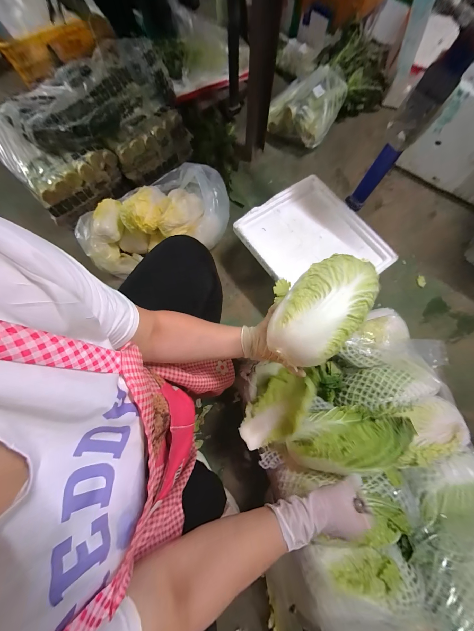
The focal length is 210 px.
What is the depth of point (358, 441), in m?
0.41
